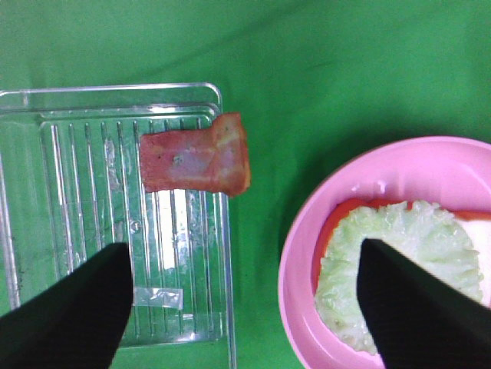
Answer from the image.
Query: In this picture, the pink plate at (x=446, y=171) is left of the gripper or right?
Result: Right
Query: In this picture, the bacon strip is left of the gripper or right?
Result: Left
Query: How far ahead of your fingertips is the pink plate, counting only the way the gripper faces?
Result: 15 centimeters
Query: How far back from the lens is the bacon strip?
Result: 27 centimeters
